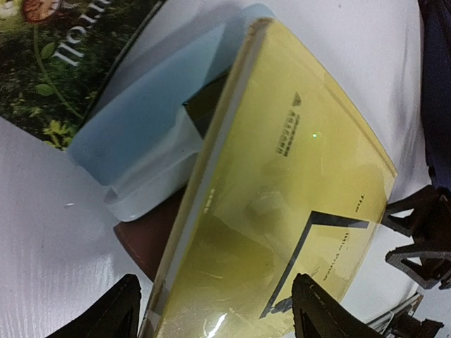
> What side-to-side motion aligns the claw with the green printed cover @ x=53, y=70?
62mm left, roughly.
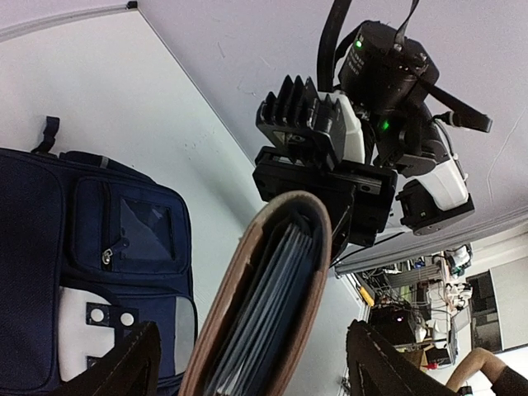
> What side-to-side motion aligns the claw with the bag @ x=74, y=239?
198mm left, roughly.
